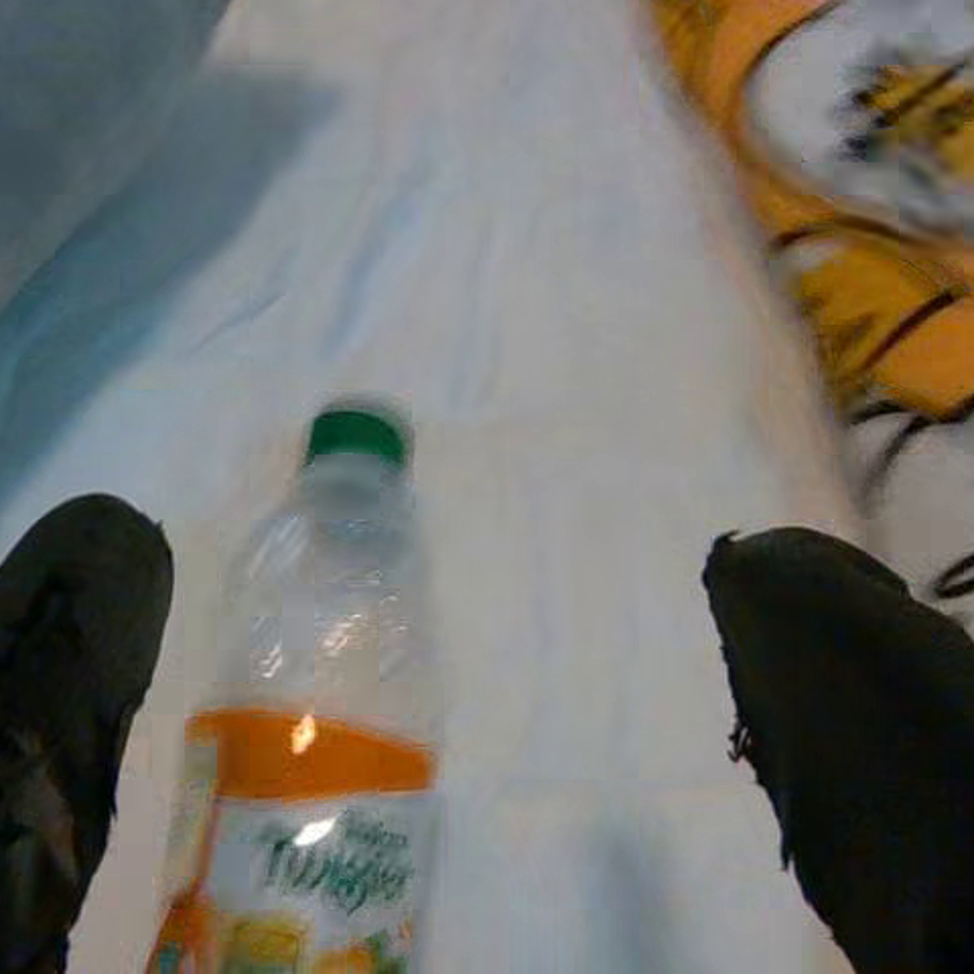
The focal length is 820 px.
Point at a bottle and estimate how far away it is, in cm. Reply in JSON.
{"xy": [301, 837], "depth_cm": 16.9}
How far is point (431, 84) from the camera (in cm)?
37.1
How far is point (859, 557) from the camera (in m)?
0.086
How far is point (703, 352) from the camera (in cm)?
29.9
